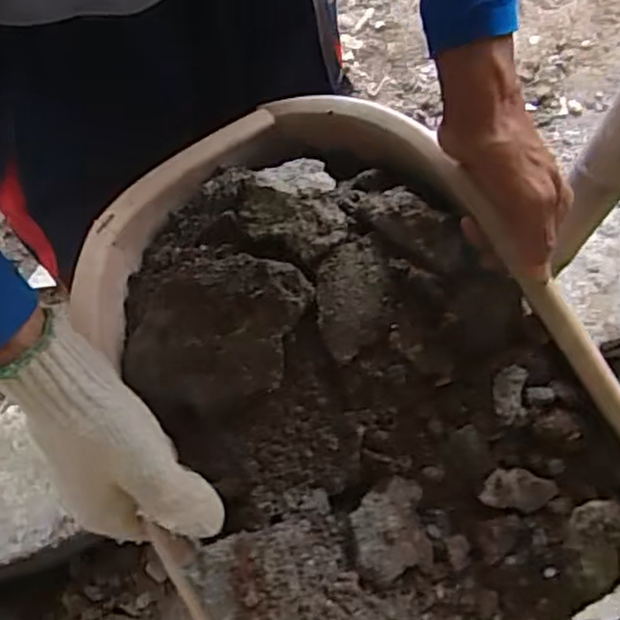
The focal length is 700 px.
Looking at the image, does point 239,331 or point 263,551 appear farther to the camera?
point 239,331

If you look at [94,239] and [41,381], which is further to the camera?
[94,239]

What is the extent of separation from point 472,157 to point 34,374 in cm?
29.5

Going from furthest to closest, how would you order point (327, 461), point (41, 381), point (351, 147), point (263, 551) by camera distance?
point (351, 147) → point (327, 461) → point (263, 551) → point (41, 381)

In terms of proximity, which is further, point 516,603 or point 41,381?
point 516,603

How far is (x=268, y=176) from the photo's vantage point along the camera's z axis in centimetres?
54.9

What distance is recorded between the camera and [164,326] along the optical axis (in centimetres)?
51.5

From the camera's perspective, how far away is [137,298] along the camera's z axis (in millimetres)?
554

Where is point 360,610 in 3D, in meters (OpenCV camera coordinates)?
(0.031, 0.189, 0.457)

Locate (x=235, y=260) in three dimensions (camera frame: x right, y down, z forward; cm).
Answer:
(-5.6, -3.8, 51.6)

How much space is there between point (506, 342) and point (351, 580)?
192 millimetres

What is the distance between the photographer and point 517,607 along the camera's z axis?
50.7 centimetres

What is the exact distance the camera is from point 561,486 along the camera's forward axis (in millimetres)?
497

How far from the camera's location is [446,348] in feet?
1.65

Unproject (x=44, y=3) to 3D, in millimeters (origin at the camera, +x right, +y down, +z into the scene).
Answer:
(-175, -201, 442)

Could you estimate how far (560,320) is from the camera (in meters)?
0.48

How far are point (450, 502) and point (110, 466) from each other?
24.5cm

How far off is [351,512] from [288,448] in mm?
61

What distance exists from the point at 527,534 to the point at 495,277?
0.18 metres

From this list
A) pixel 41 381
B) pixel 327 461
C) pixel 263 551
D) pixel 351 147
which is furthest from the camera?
pixel 351 147

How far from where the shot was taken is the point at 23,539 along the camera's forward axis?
1114 mm

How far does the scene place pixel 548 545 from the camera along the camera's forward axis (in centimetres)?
49.6

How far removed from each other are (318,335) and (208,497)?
0.14m
